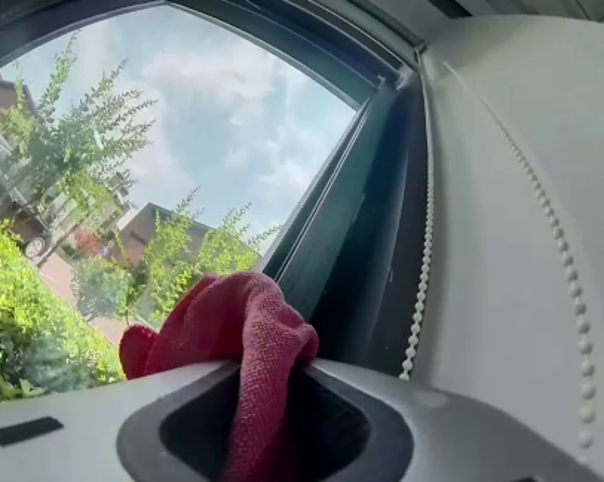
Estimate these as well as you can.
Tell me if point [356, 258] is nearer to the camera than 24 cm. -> yes
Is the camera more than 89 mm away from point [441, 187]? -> yes
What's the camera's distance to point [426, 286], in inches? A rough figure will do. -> Roughly 5 in.
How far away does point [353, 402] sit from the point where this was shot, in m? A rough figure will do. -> Point [353, 402] sits about 0.07 m away.
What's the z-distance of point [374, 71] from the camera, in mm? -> Its depth is about 403 mm.
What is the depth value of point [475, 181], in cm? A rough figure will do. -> 15 cm from the camera.
